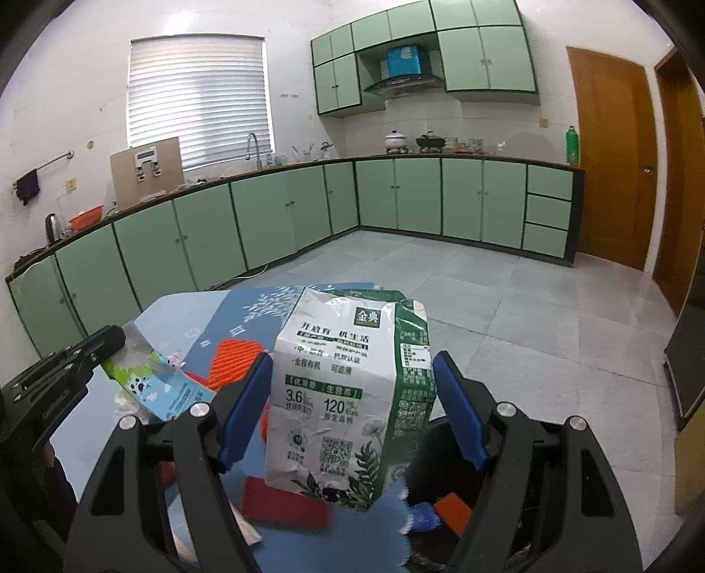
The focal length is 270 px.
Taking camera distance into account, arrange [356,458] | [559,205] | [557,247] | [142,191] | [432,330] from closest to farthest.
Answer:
[356,458], [432,330], [142,191], [559,205], [557,247]

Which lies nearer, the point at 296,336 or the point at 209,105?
the point at 296,336

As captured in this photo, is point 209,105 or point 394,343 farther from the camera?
point 209,105

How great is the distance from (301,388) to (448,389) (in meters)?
0.058

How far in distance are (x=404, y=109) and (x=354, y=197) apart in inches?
45.21

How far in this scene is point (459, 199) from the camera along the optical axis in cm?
200.5

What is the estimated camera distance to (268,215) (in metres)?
1.936

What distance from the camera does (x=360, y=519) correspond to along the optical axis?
0.171 meters

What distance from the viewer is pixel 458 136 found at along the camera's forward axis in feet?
7.163

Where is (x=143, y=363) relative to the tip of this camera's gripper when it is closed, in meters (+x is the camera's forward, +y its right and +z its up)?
(0.017, -0.155, -0.018)

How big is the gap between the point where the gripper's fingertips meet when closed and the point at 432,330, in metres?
1.134

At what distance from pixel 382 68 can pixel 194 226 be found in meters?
2.558

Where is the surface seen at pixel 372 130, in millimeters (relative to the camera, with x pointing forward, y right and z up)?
(2734, 199, 1822)

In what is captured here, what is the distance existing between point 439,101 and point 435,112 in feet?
0.443

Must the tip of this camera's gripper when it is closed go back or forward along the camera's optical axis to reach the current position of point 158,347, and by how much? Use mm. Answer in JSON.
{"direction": "forward", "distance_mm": 275}

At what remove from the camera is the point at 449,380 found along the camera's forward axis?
91mm

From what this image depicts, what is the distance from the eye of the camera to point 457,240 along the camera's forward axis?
2.183 m

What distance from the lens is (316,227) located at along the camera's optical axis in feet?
7.677

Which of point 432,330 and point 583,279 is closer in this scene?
point 432,330

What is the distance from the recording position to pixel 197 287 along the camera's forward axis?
1637mm

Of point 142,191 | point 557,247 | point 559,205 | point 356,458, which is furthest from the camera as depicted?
point 557,247

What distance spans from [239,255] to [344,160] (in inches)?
54.43

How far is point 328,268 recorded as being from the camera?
1.963 m

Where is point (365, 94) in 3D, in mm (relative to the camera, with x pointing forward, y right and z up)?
(2214, 112, 1967)

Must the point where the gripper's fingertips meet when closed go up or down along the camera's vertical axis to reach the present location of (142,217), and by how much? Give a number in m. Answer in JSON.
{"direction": "up", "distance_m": 0.463}

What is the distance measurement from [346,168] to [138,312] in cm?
218.8

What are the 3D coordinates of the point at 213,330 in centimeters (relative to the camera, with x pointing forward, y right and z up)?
(45.0, -26.5, -7.8)
